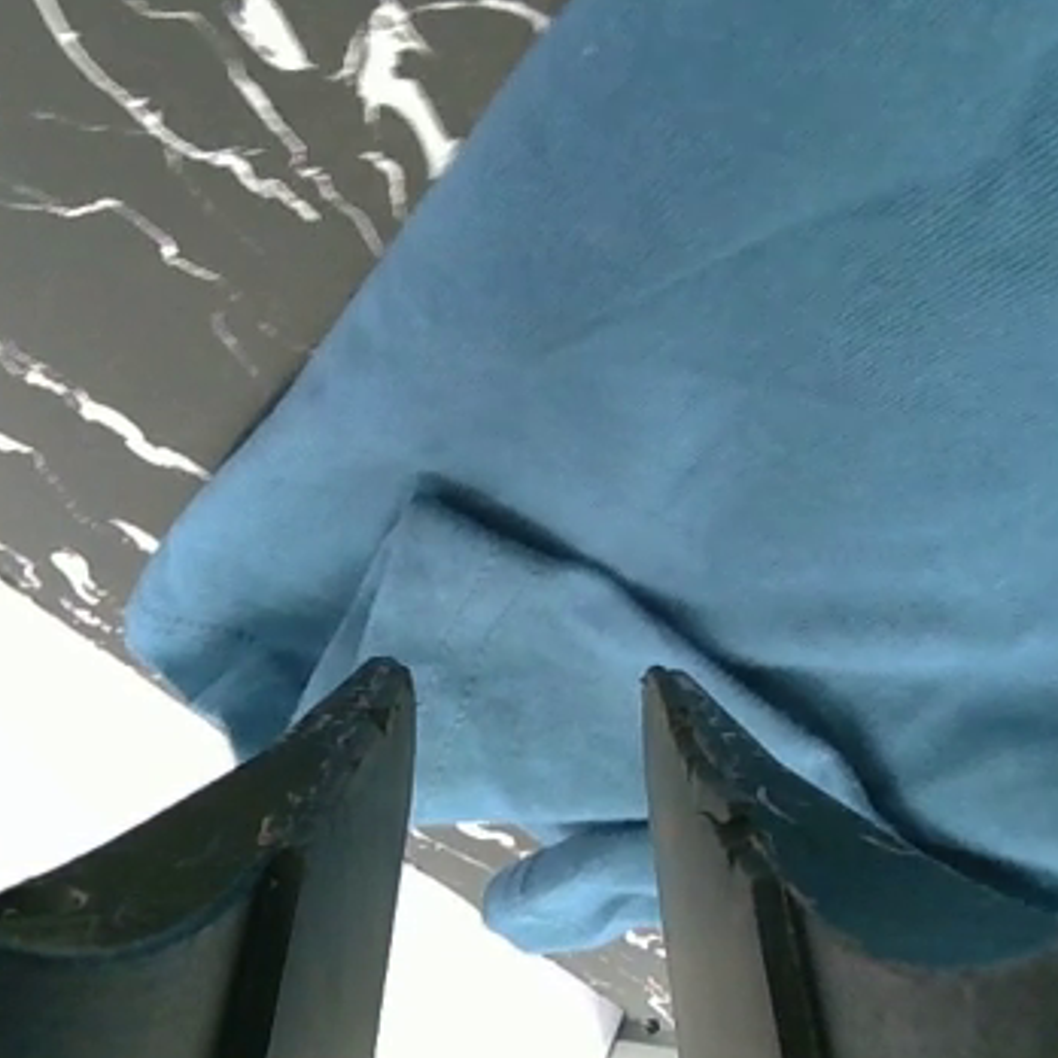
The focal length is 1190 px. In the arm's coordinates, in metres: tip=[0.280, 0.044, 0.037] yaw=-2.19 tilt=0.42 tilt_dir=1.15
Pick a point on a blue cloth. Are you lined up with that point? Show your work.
Blue cloth: pixel (947, 323)
Going straight down, the gripper lands at: (608, 526)
Error right in the picture ≈ 0.032 m
Error up in the picture ≈ 0.051 m
Picture right, in the arm's axes = (cos(yaw), sin(yaw)) = (cos(-2.19), sin(-2.19)) = (-0.580, -0.814)
Picture up, in the arm's axes = (-sin(yaw), cos(yaw)) = (0.814, -0.580)
Move = error right × picture right + error up × picture up = 0.032 × (-0.580, -0.814) + 0.051 × (0.814, -0.580) = (0.023, -0.056) m
Target = tip + move = (0.280, 0.044) + (0.023, -0.056) = (0.303, -0.012) m
Length of the move = √(0.023² + (-0.056)²) = 0.061 m
Lined up (within 0.02 m)? 0.061 ≥ 0.02, so no
